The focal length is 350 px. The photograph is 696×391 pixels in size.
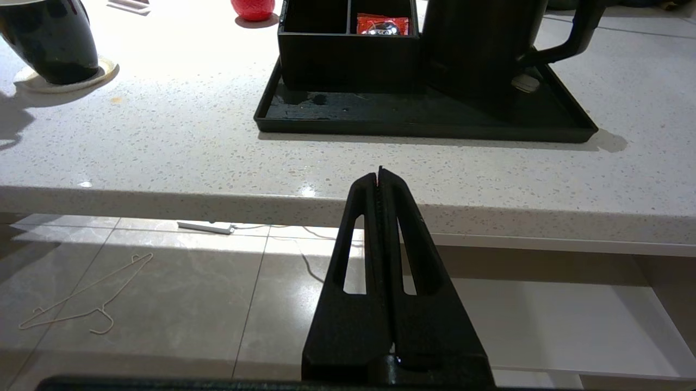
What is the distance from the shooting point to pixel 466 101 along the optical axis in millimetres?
387

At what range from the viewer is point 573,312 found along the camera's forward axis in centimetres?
62.3

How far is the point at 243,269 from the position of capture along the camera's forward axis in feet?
4.041

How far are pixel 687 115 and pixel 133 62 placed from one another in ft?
2.213

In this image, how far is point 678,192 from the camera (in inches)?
11.95

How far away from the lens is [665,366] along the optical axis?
60.0cm

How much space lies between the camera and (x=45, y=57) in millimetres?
405

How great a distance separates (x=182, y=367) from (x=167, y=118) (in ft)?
2.990

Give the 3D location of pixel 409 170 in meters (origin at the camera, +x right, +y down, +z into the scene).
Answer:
(0.055, -0.026, 0.320)

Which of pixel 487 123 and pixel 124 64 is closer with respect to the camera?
pixel 487 123

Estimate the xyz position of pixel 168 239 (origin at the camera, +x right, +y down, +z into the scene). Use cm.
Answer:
(-67.9, 15.2, 131.2)

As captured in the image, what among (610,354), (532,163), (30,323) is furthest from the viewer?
(30,323)

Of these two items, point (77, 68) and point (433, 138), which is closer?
point (433, 138)

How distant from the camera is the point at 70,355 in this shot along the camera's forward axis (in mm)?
1038

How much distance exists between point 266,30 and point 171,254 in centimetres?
101.8

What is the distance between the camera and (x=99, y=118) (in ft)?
1.229

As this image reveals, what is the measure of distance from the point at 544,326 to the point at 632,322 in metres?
0.196

